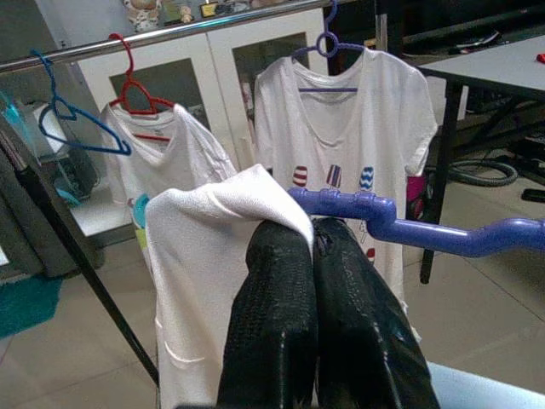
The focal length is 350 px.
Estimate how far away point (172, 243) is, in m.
0.122
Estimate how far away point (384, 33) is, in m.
0.627
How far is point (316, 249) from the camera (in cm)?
7.7
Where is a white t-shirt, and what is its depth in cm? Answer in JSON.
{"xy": [351, 142], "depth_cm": 67.7}
